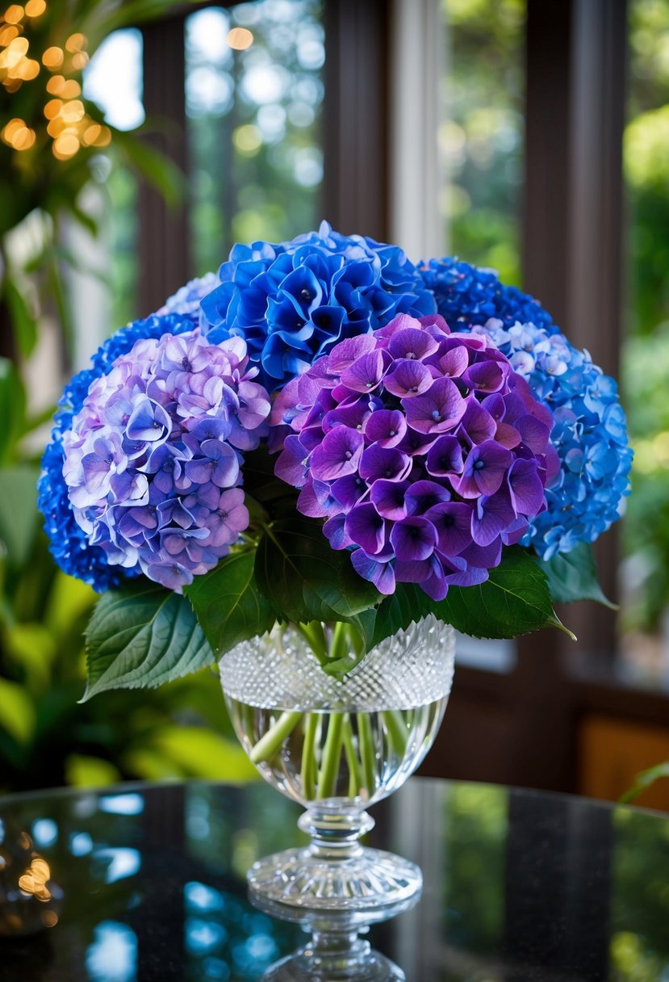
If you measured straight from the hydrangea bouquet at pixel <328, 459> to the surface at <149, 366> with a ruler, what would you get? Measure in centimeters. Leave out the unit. 14.3
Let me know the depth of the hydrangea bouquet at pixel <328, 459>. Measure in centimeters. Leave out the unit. 112.5
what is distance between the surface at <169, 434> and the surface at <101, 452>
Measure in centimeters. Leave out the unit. 5.2
